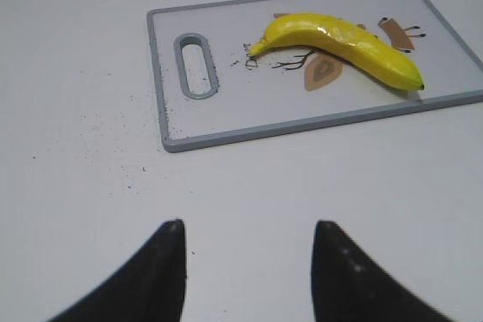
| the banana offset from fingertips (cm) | right 9, up 2, forward 37 |
